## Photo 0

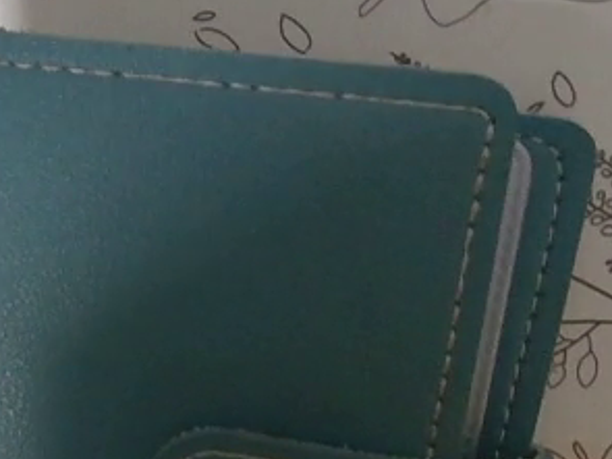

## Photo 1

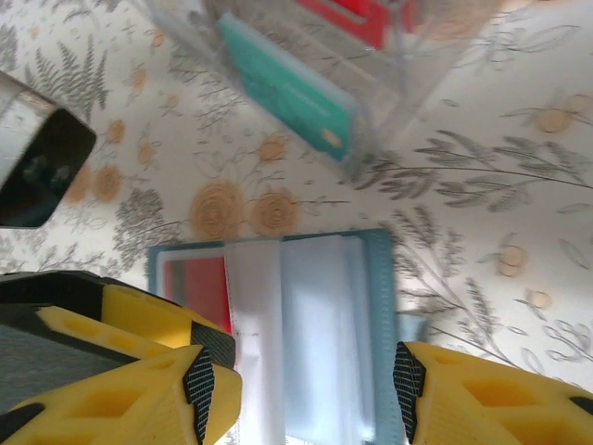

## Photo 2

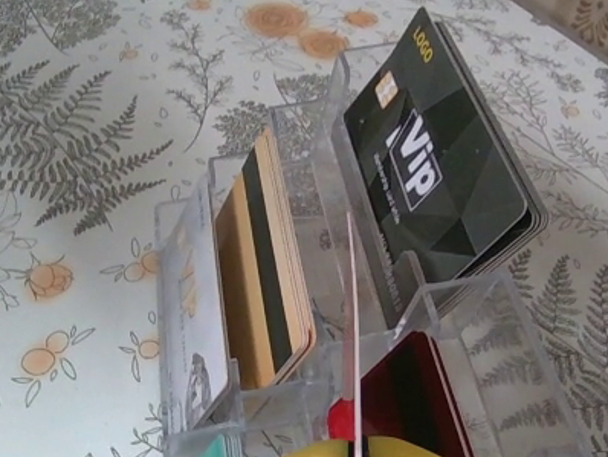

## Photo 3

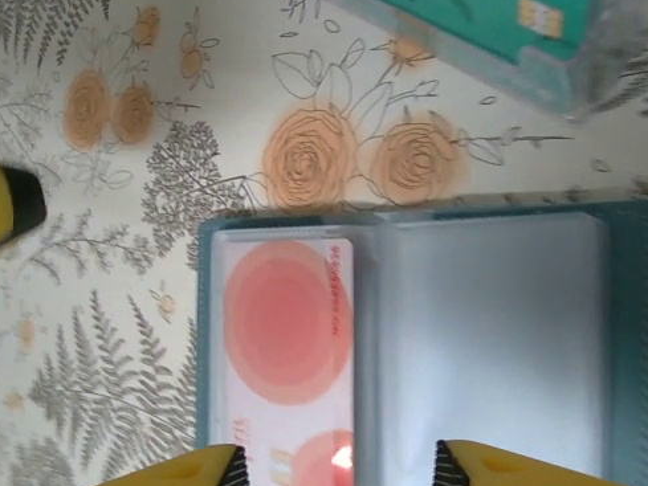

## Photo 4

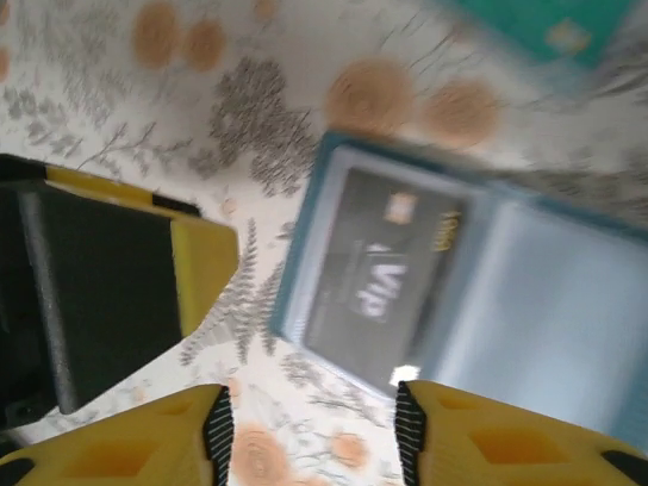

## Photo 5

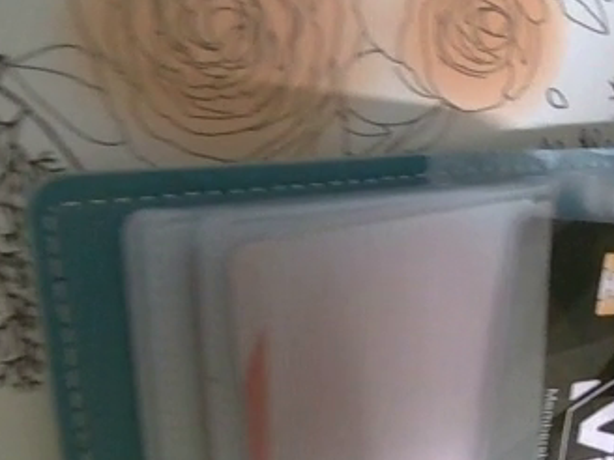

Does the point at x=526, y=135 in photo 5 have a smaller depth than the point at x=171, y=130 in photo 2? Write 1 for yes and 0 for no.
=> 1
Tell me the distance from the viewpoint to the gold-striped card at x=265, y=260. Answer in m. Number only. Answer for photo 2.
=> 0.194
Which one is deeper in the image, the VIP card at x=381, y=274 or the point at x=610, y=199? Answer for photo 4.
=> VIP card at x=381, y=274
